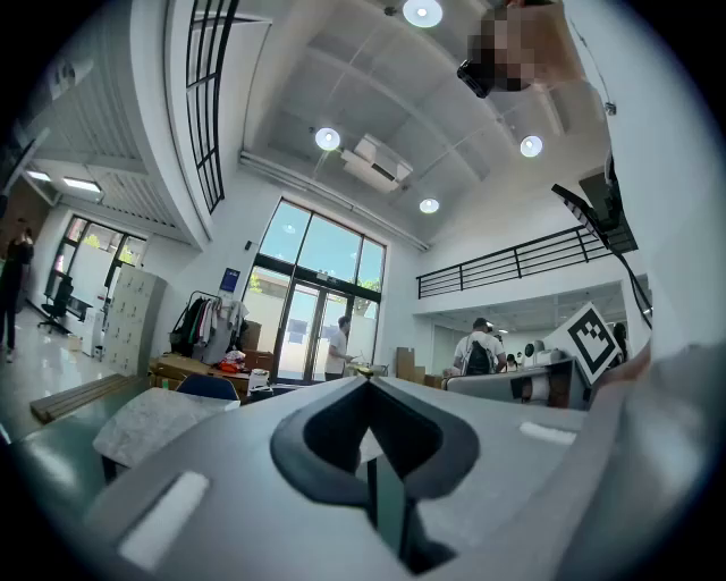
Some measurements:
Estimate how far from the lens the spot at (259, 211) is.
=> The spot at (259, 211) has a depth from the camera of 326 centimeters.
Which is nearest the camera out of the spot at (309, 241) and the spot at (269, 221)?
=> Of the spot at (309, 241) and the spot at (269, 221), nearest the camera position is the spot at (269, 221).
Estimate depth: the spot at (422, 326).
=> The spot at (422, 326) has a depth from the camera of 527 centimeters.
depth of the spot at (304, 301)
=> The estimated depth of the spot at (304, 301) from the camera is 379 centimeters.
Compute the depth of the spot at (229, 272) in camera coordinates.
=> Seen from the camera, the spot at (229, 272) lies at a depth of 278 centimeters.
the depth at the spot at (270, 178)?
=> From the lens, the spot at (270, 178) is about 348 centimeters away.
